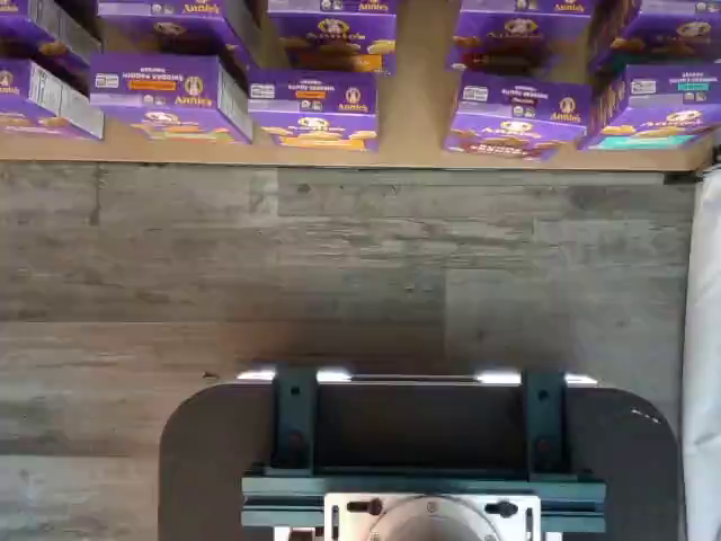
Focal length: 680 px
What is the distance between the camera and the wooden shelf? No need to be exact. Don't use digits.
ninety-two centimetres
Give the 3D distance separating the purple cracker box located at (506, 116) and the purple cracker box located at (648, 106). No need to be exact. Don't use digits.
fifteen centimetres
